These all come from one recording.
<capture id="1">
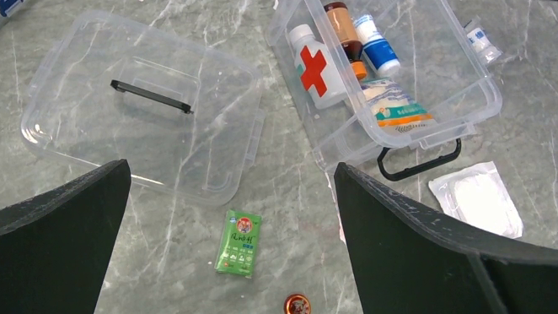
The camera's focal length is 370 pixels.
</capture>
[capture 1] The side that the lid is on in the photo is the left.
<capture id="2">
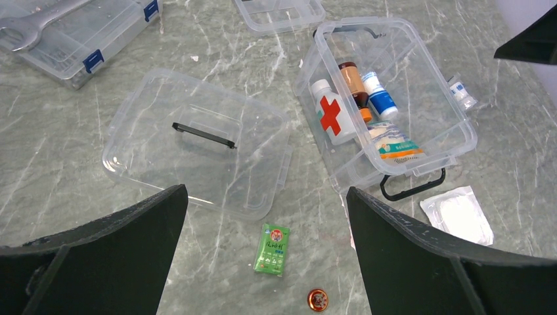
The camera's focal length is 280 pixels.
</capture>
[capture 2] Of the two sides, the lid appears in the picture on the left.
